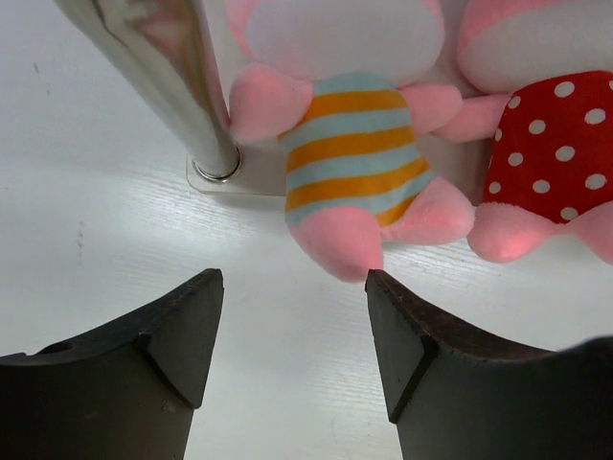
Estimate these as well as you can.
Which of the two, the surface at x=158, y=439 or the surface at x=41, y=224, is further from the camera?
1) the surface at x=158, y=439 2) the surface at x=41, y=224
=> 2
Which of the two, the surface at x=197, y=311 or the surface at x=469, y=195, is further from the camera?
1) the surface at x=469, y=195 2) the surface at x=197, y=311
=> 1
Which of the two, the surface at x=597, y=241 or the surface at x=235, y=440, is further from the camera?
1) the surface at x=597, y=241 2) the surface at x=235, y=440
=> 2
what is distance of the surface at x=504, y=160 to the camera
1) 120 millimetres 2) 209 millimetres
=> 2
